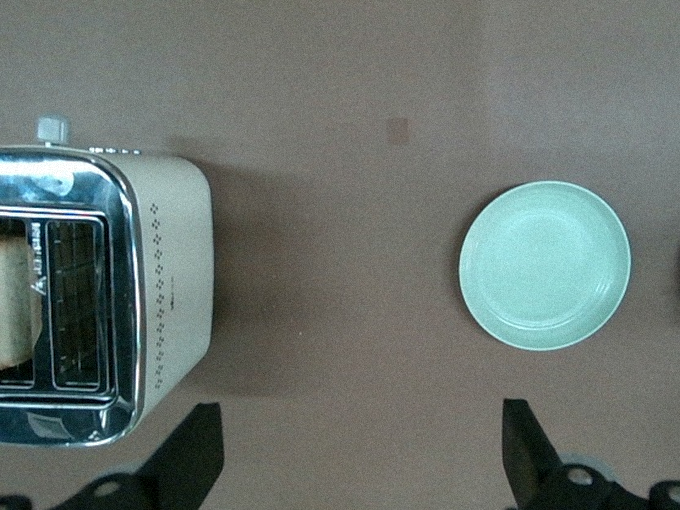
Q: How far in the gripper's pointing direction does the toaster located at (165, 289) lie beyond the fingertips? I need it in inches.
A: 10.0 in
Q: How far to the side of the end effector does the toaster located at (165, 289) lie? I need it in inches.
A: 7.6 in left
